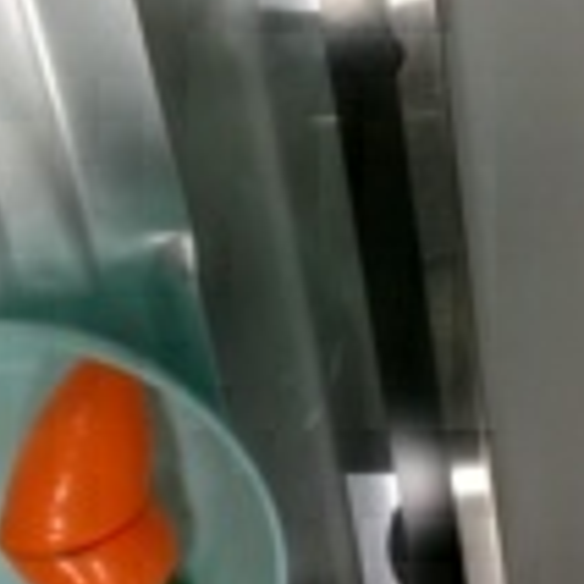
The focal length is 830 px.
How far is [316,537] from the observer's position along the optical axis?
0.273 metres

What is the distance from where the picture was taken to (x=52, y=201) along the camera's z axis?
209 millimetres

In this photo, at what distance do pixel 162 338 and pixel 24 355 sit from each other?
34 mm

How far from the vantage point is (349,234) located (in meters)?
0.235

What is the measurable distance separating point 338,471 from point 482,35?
14.4 centimetres

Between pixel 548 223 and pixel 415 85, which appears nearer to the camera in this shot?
pixel 415 85

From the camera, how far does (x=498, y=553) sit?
25.8 cm

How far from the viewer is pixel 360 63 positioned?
0.218m

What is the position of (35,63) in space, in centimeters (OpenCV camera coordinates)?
(-5.9, -5.3, 19.9)

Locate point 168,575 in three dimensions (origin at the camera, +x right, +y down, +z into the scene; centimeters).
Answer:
(-3.1, 7.2, 21.5)

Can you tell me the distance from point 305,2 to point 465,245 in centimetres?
7.7

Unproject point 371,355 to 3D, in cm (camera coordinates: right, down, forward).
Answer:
(2.4, 1.9, 24.5)

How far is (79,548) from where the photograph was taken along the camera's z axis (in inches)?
7.84

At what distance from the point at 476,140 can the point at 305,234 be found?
2.91 inches

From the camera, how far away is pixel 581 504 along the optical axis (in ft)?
1.032

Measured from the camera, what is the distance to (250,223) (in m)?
0.240

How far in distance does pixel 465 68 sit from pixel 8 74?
0.457 ft

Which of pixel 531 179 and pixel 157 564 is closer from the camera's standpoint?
pixel 157 564

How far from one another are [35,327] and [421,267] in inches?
4.06

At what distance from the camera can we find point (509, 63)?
265 millimetres

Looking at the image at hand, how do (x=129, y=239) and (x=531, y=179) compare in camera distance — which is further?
(x=531, y=179)
